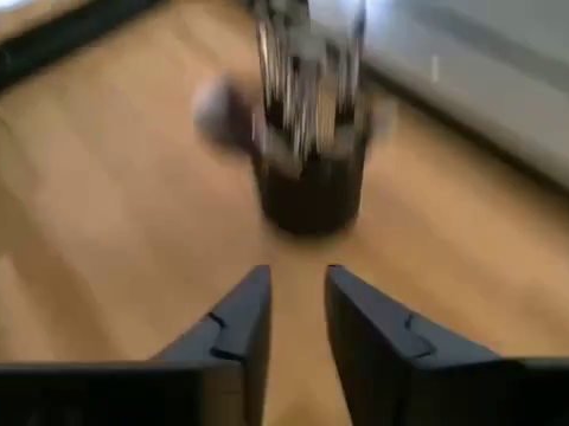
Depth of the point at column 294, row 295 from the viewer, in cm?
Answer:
It's about 28.4 cm away.
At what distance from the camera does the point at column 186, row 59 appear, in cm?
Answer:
43.9 cm from the camera.
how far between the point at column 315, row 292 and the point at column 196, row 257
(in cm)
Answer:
approx 9.8 cm
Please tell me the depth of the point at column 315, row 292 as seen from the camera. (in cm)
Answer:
About 28.3 cm.
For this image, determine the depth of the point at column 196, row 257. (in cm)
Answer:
Looks like 30.5 cm.
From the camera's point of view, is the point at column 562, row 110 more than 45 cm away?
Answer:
no
